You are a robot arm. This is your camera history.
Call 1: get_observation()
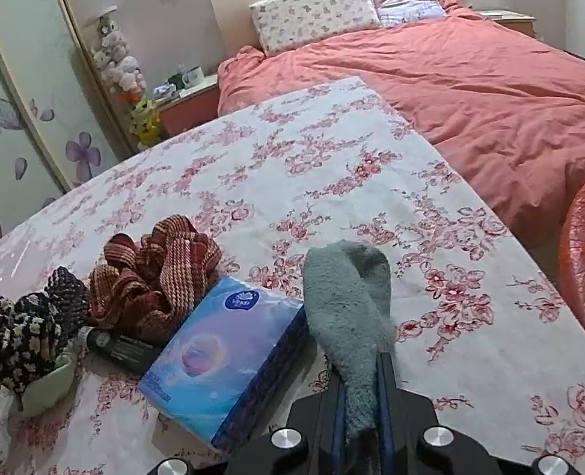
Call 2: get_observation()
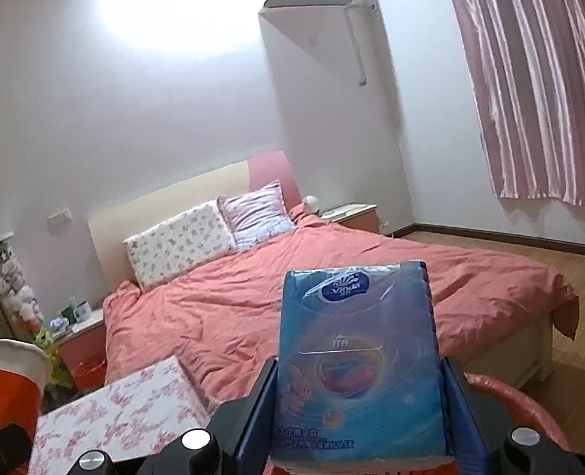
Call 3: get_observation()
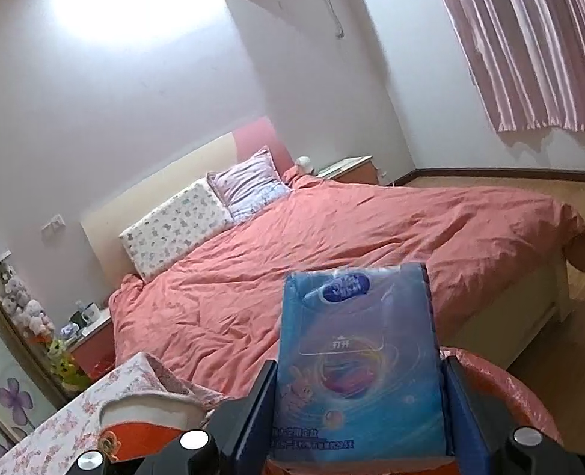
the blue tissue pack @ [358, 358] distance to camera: 103 millimetres.
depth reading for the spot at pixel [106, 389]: 473 millimetres.
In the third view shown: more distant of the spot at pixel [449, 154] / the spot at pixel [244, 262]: The spot at pixel [449, 154].
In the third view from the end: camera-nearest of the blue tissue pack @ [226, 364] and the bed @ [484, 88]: The blue tissue pack.
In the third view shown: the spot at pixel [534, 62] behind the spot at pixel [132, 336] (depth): 226 millimetres.
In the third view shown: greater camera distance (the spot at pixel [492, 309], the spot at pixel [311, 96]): The spot at pixel [311, 96].
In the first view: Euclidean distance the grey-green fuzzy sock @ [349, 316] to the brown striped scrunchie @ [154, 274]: 132 millimetres.
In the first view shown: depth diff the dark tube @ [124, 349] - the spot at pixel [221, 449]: 62 millimetres.
